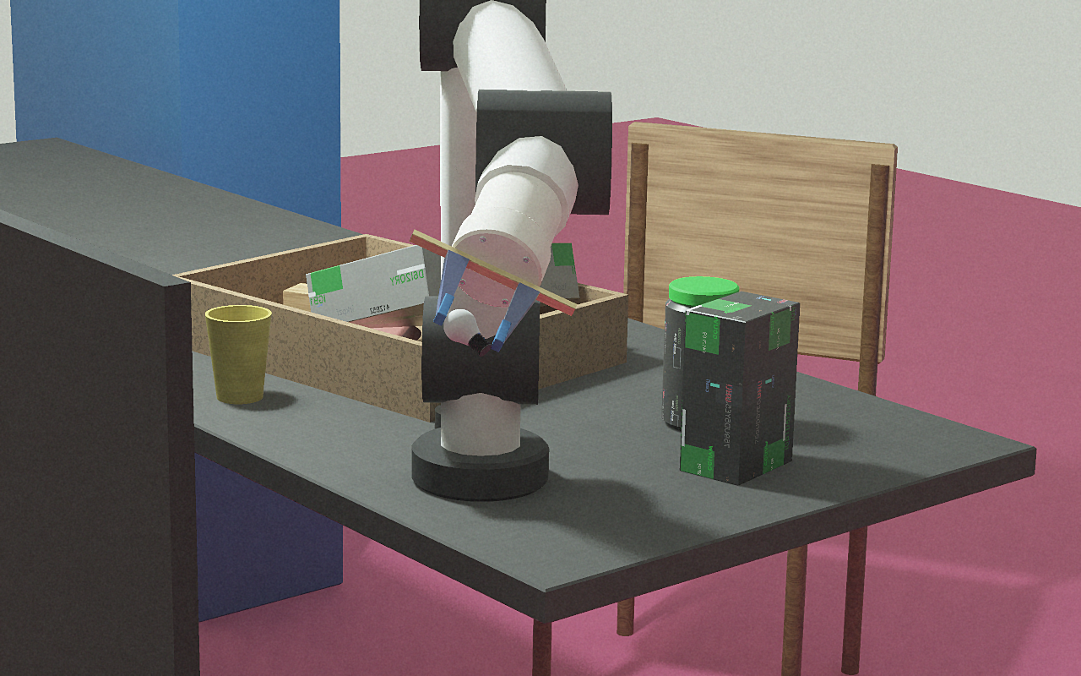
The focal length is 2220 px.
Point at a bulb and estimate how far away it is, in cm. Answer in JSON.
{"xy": [465, 331], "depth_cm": 152.4}
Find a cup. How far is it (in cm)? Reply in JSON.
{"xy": [238, 351], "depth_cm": 218.2}
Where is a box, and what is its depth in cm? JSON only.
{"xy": [739, 387], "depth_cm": 197.0}
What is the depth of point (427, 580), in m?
3.875
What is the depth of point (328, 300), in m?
2.291
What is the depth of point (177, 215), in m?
3.032
